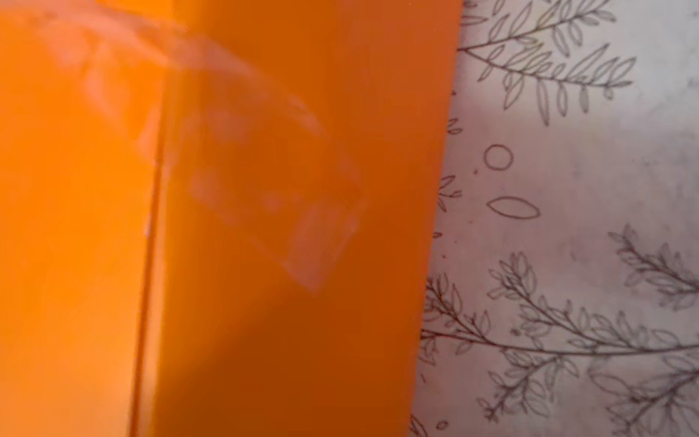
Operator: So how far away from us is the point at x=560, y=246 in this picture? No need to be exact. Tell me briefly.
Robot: 0.11 metres or so.
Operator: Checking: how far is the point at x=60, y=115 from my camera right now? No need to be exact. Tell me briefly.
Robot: The camera is 0.07 metres from the point at x=60, y=115.
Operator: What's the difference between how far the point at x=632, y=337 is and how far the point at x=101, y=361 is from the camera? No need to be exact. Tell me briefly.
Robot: Estimated 0.04 metres.
